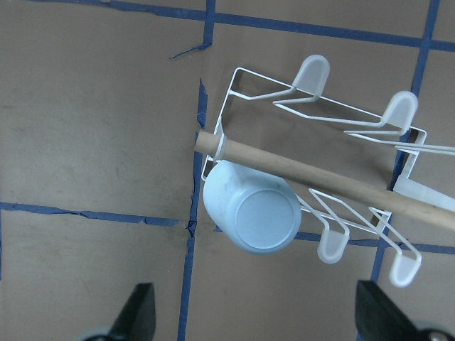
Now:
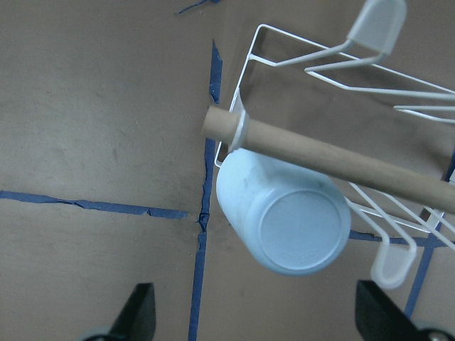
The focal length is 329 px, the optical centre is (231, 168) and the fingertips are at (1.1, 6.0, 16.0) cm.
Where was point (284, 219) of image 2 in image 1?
[253, 211]
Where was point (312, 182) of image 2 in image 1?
[272, 184]
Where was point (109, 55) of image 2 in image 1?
[115, 89]
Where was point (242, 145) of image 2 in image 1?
[222, 157]
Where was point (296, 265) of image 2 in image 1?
[262, 245]
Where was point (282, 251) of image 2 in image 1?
[252, 235]
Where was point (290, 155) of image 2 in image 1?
[254, 163]
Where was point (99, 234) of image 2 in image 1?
[100, 241]
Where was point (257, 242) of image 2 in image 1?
[234, 228]
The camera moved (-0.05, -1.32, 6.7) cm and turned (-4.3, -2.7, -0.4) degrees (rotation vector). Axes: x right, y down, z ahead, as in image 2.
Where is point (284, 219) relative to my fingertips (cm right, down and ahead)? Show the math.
Match in image 1: (253, 211)
Lens distortion: small
Corrected for the turn = (253, 211) rotated by (4.3, 2.7, 0.4) degrees = (268, 186)
Shift in y = 186 - 219 = -33 px
Pixels from centre = 186 - 168 = 18 px
Depth = (focal length * move down - pixels from centre * move ahead) / shift = (329 * (-1.32) - 18 * 6.7) / (-33) = (-434.28 - 120.6) / (-33) = -554.88 / (-33) = 16.8 cm
Right of the camera = (x - centre x) * depth / focal length = (284 - 231) * 16.8 / 329 = 2.7 cm
Down from the camera = (y - centre y) * depth / focal length = (219 - 168) * 16.8 / 329 = 2.6 cm
From the fingertips = (right, down, depth) - fingertips = (2.7, 2.6, 16.8) - (1.1, 6.0, 16.0) = (1.6, -3.4, 0.8) cm
Would the fingertips close on that exact spot? no
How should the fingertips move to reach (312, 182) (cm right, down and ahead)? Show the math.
Match in image 1: (272, 184)
Lens distortion: small
Corrected for the turn = (272, 184) rotated by (4.3, 2.7, 0.4) degrees = (288, 160)
Shift in x = 288 - 312 = -24 px
Pixels from centre = 288 - 231 = 57 px
Depth = (focal length * move right - pixels from centre * move ahead) / shift = (329 * (-0.05) - 57 * 6.7) / (-24) = (-16.45 - 381.9) / (-24) = -398.35 / (-24) = 16.6 cm
Right of the camera = (x - centre x) * depth / focal length = (312 - 231) * 16.6 / 329 = 4.1 cm
Down from the camera = (y - centre y) * depth / focal length = (182 - 168) * 16.6 / 329 = 0.7 cm
From the fingertips = (right, down, depth) - fingertips = (4.1, 0.7, 16.6) - (1.1, 6.0, 16.0) = (3.0, -5.3, 0.6) cm
Would the fingertips close on that exact spot? no
